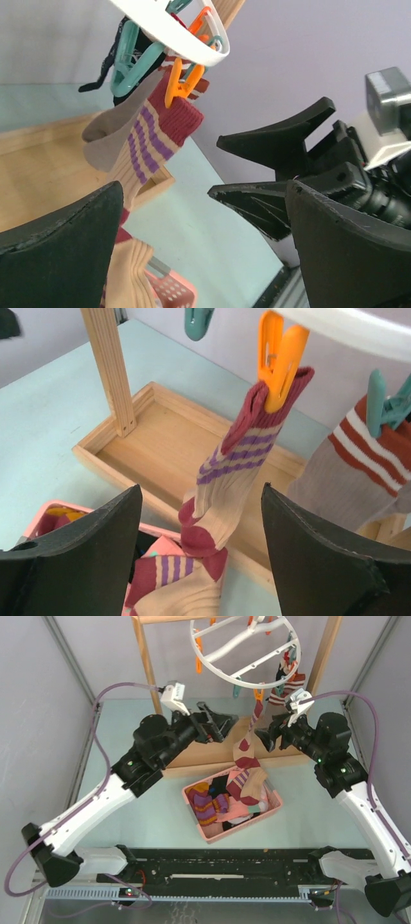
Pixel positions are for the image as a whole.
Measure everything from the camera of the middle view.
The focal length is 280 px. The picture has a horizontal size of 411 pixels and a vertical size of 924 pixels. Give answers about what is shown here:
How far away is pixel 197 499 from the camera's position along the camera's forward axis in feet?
0.87

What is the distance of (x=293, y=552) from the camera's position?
9.6 centimetres

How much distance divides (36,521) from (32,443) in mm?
247

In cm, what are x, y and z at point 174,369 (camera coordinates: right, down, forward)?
(-8.2, -24.6, 73.2)

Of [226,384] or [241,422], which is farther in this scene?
[226,384]

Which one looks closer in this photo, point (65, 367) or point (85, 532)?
point (85, 532)

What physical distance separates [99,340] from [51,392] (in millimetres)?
338

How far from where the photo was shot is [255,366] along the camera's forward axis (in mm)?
666

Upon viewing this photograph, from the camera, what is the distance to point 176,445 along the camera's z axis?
1.942 feet

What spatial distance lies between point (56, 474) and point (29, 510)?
0.277 feet

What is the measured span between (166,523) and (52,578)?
451mm

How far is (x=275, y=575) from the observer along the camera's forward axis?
4.75 inches

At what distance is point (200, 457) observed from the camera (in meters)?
0.58

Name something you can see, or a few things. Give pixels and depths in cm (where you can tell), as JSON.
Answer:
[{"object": "orange clip", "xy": [276, 356], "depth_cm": 15.5}, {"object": "hanger", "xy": [372, 332]}, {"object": "striped sock", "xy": [238, 462], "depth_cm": 22.1}]

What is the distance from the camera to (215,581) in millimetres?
352

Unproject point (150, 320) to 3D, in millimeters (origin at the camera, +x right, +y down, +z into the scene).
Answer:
(-164, -419, 814)

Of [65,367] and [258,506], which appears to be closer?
[258,506]

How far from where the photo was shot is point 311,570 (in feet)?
0.27
